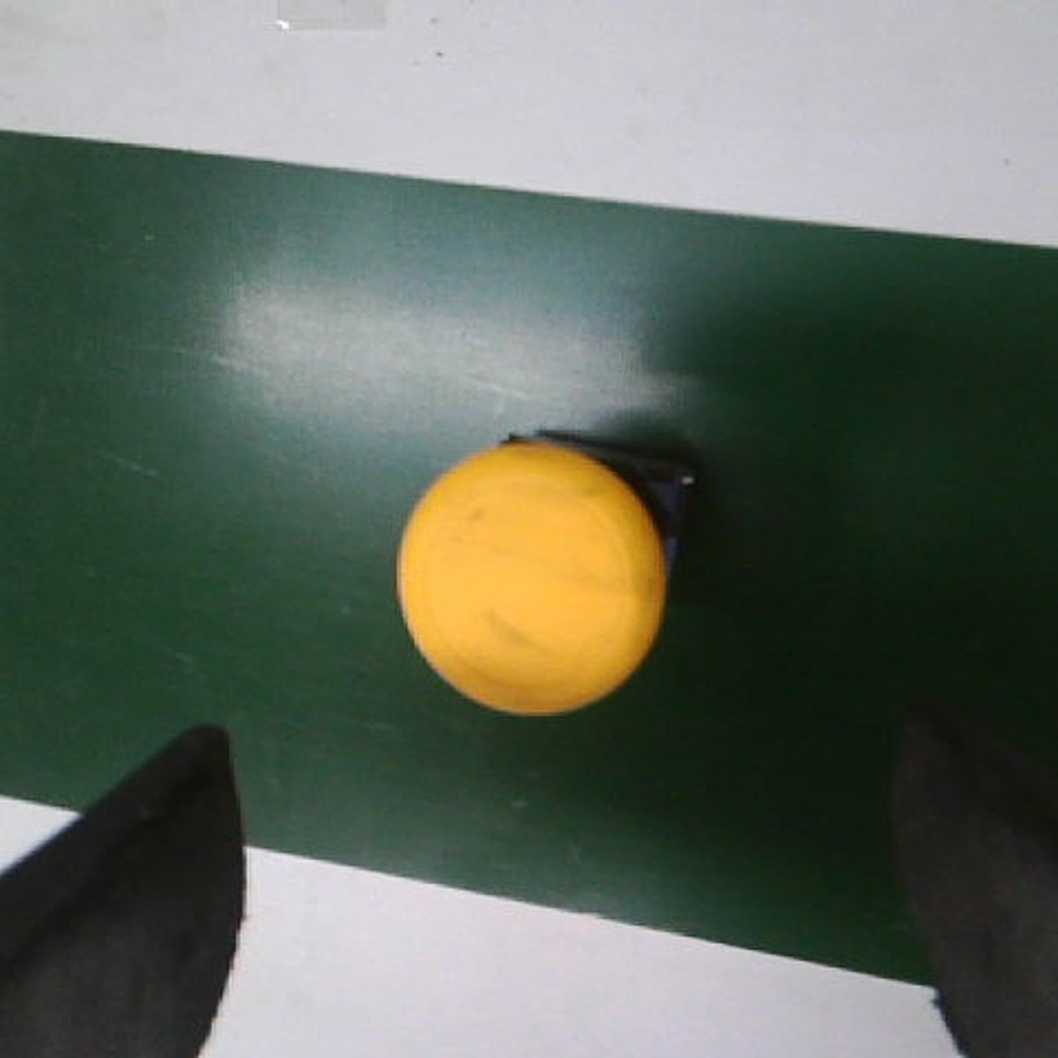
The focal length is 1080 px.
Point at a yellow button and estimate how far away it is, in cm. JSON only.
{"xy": [532, 571], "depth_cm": 14.3}
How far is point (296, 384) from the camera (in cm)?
23.1
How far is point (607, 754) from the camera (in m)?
0.226
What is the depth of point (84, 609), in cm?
24.7
